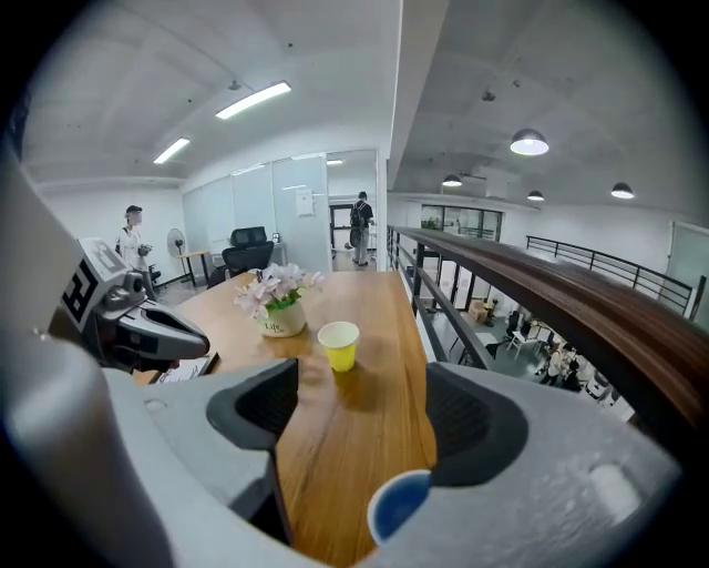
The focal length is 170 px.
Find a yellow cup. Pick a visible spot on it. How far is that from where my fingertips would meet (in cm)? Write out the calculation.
Where the fingertips would meet: pixel (348, 359), depth: about 10.7 cm
Yellow cup: pixel (338, 337), depth: about 30.5 cm
Ahead = object depth - fingertip depth = 30.5 - 10.7 = 19.8 cm
Right of the fingertips: about -3.1 cm
Down from the fingertips: about 5.5 cm
Distance = sqrt(ahead^2 + right^2 + down^2) = sqrt(19.8^2 + (-3.1)^2 + 5.5^2) = 20.8 cm
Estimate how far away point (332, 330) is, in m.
0.317
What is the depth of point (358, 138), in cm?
235.2
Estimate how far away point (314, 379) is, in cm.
28.3
